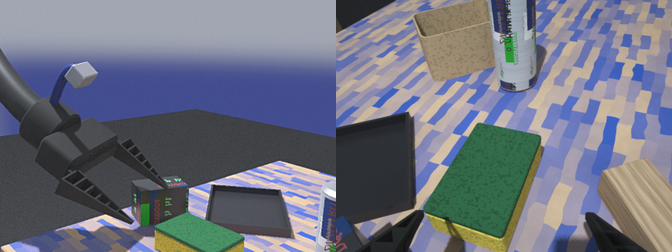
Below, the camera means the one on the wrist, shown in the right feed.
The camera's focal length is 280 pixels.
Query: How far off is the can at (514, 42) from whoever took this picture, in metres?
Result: 0.317 m
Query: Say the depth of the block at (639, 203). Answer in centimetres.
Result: 20.6 cm
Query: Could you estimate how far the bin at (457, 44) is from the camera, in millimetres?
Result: 374 mm
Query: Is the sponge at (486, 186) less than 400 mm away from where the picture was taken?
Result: yes
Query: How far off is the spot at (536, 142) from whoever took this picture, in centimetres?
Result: 25.6 cm
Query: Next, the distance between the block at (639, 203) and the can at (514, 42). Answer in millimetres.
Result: 207 mm
